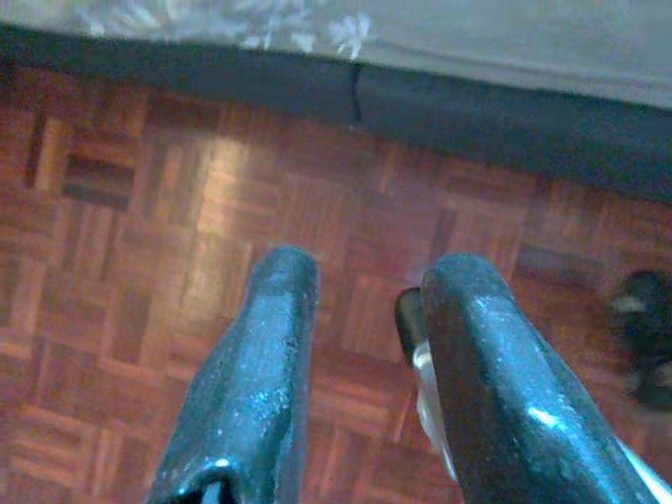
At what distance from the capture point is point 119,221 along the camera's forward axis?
72.7 cm

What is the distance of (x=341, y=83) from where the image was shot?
1.444ft

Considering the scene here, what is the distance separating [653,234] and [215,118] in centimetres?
72.6

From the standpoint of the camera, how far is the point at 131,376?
2.378 ft

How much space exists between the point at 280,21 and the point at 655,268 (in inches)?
25.40

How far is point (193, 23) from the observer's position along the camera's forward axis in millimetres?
382

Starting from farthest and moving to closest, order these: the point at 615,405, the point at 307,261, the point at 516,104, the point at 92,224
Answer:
1. the point at 92,224
2. the point at 615,405
3. the point at 516,104
4. the point at 307,261

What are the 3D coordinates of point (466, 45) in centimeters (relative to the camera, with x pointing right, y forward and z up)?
(10.5, 33.5, 16.8)

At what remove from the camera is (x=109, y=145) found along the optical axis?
28.54 inches

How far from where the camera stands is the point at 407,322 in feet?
2.10

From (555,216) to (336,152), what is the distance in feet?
1.19

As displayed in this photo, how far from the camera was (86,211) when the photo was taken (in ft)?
2.40

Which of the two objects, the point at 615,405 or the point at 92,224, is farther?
the point at 92,224

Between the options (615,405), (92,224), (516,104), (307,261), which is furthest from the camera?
(92,224)

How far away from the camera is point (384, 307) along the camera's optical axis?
26.63 inches

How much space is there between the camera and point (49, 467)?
0.75 meters

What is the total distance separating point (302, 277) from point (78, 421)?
0.86 meters

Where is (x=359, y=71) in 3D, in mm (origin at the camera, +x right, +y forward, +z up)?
(21, 419, 182)

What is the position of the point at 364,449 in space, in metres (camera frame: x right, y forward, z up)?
(0.044, 0.685, -0.331)

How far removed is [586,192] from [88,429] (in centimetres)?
93.7

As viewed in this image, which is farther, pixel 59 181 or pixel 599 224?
pixel 59 181

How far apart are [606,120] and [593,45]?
4.21 inches

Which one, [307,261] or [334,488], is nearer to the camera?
[307,261]
